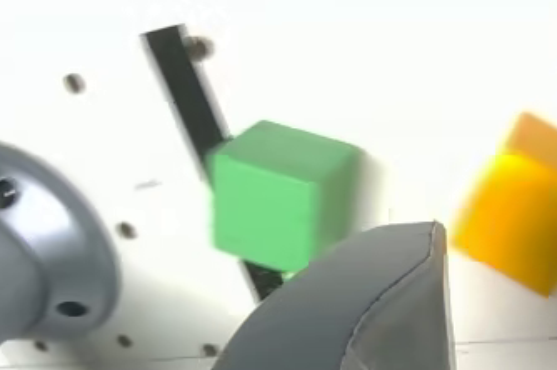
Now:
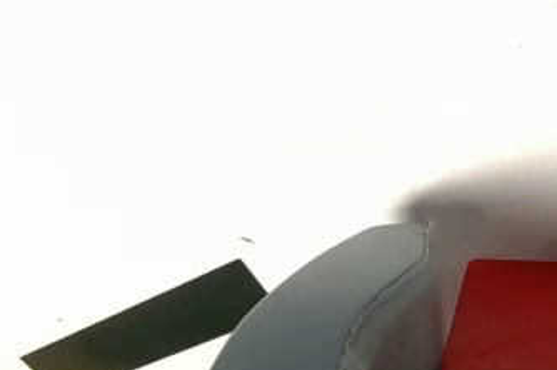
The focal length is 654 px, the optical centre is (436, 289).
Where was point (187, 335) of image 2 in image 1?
out of view
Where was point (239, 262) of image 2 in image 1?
out of view
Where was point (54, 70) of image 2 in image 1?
out of view
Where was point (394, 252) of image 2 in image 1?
moved
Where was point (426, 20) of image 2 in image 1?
out of view
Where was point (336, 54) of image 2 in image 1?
out of view
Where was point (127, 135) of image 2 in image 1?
out of view
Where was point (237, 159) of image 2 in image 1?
out of view
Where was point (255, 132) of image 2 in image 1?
out of view
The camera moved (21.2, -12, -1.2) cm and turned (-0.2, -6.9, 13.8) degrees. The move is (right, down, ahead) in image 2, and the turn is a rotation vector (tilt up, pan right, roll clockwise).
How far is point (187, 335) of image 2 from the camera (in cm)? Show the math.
Match in image 1: out of view, so can't triangulate
Depth ≈ 18.4 cm
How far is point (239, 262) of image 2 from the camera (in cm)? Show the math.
Match in image 1: out of view, so can't triangulate
Depth ≈ 16.5 cm
